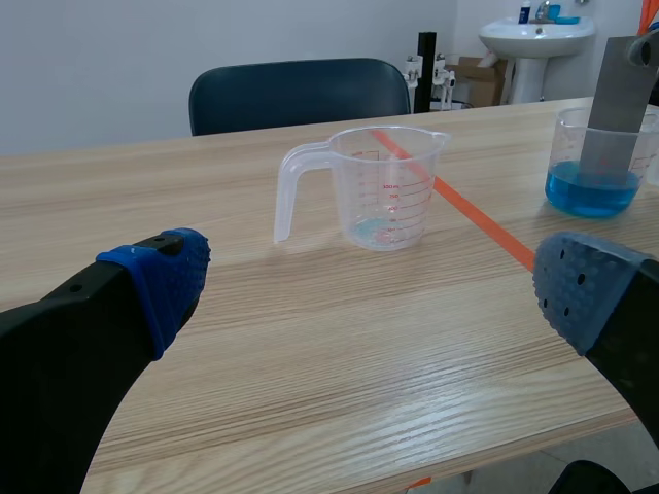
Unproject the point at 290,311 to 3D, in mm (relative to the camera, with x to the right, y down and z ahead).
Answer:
(-30, 40, 286)

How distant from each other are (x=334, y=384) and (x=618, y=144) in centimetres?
30.9

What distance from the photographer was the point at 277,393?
22.7cm

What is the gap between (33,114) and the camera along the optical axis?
58.12 inches

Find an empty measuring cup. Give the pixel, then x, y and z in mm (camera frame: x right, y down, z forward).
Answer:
[376, 185], at (32, -51, 299)

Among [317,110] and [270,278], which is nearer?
[270,278]

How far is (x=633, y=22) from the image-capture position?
6.604 ft

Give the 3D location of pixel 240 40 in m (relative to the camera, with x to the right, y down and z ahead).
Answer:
(-0.388, -0.894, 1.681)

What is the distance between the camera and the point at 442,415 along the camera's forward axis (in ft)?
0.69

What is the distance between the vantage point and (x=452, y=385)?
228 mm

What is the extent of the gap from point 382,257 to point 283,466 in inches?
7.44

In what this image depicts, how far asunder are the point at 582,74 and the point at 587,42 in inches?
6.48

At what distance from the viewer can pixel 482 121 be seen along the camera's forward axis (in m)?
0.67

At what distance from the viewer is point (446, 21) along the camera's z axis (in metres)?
2.12

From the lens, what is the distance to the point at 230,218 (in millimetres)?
406

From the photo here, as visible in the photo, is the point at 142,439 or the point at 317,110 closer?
the point at 142,439

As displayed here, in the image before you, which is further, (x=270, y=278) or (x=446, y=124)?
(x=446, y=124)

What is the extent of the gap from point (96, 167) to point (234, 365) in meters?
0.44
